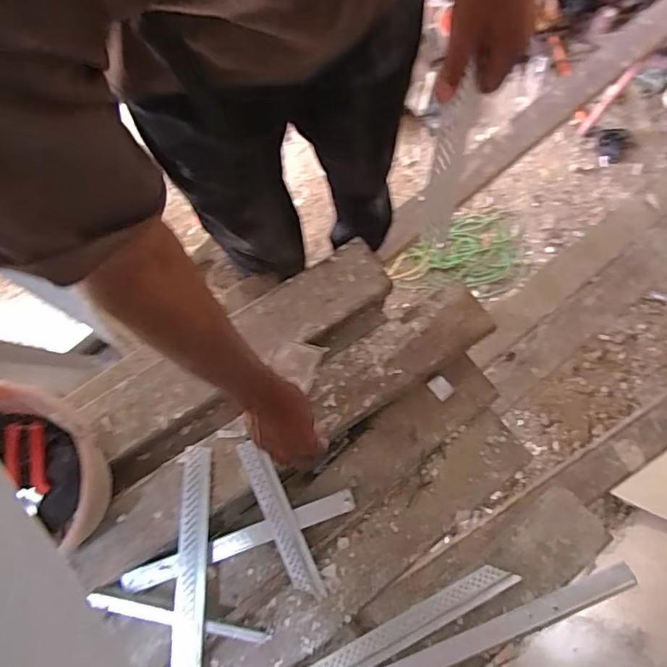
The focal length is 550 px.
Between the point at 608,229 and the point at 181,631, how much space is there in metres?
1.29

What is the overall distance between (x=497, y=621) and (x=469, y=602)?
1.61 inches

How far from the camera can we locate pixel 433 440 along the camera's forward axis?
838mm

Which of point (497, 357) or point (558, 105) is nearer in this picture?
point (497, 357)

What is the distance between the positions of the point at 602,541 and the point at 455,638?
25.3cm

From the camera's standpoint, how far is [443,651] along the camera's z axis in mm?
741

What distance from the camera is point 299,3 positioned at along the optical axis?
0.45 metres

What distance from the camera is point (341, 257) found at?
0.87 m

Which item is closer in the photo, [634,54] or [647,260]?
[647,260]

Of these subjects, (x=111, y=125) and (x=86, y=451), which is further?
(x=86, y=451)

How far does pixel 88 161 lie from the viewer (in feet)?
0.91

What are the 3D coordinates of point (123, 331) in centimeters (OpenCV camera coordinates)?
(-40.2, -0.3, 105.0)

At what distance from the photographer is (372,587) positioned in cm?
78.2

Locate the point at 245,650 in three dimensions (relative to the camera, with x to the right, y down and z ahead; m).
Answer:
(-0.122, 0.441, 0.763)

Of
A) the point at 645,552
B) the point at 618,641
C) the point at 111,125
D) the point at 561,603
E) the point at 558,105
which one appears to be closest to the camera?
the point at 111,125

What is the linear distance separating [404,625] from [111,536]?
0.42 meters

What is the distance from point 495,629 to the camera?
29.22 inches

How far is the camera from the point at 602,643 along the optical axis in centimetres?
181.2

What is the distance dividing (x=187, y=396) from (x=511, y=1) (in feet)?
2.04

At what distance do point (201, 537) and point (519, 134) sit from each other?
4.468 ft

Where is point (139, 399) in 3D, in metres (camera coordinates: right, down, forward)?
(-0.288, 0.099, 0.817)

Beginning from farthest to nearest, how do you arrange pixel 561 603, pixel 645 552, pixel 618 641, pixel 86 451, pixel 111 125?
pixel 645 552, pixel 618 641, pixel 561 603, pixel 86 451, pixel 111 125

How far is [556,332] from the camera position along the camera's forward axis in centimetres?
128.7
